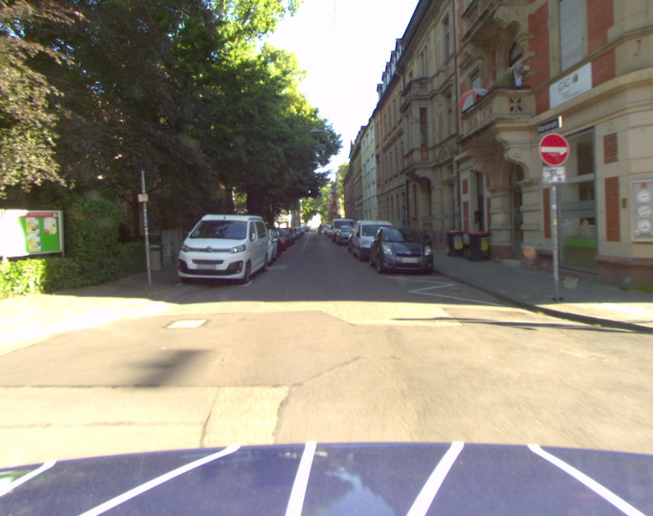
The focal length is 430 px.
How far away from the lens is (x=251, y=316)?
26.7 ft

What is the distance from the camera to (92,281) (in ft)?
36.6

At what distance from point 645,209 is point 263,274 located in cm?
1086

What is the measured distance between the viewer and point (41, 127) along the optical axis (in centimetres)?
901

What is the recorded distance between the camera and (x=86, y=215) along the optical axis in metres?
10.8

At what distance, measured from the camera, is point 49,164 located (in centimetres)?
963

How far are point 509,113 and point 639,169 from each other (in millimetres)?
4370

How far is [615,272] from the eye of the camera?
9346 mm

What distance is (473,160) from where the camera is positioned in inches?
587

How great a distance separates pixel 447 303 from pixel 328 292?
116 inches

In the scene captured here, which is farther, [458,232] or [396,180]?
[396,180]

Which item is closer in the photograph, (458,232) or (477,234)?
(477,234)

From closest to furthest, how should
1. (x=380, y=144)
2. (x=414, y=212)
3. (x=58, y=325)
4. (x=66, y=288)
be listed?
1. (x=58, y=325)
2. (x=66, y=288)
3. (x=414, y=212)
4. (x=380, y=144)

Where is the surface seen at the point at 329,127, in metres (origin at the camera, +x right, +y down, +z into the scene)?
(0.25, -14.00, 45.62)

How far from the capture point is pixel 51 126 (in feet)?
31.9

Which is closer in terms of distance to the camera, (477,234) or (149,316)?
(149,316)

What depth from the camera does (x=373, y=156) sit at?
4515cm

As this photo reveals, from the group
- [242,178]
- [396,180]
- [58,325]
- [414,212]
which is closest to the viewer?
[58,325]

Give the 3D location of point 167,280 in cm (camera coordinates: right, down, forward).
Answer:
(-493, 68, 1334)

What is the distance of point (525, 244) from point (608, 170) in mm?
3973

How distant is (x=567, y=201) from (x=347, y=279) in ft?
20.1

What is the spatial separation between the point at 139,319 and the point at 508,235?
38.2ft

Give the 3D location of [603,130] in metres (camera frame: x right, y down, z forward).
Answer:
(5.92, -2.75, 9.34)
